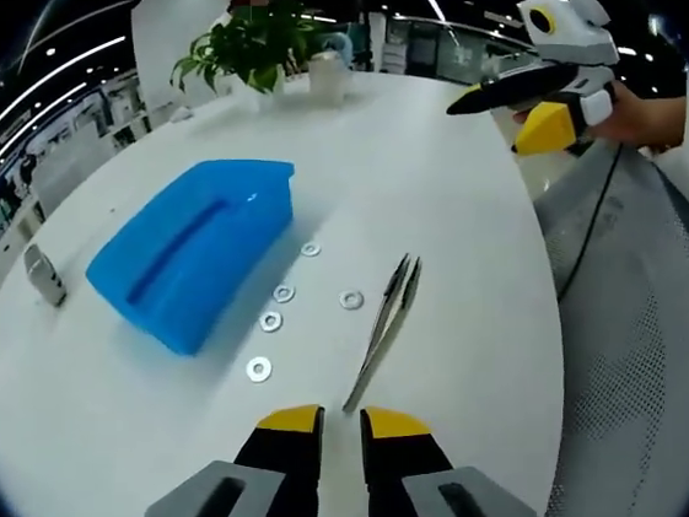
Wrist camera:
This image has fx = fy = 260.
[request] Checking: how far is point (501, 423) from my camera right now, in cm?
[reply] about 10.9 centimetres
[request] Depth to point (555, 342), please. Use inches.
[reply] about 5.5 inches
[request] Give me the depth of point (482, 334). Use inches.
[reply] about 6.0 inches
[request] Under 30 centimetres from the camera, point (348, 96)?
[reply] no
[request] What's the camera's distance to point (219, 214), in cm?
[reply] about 24.9 centimetres
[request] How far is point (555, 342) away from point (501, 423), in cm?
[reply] about 8.3 centimetres
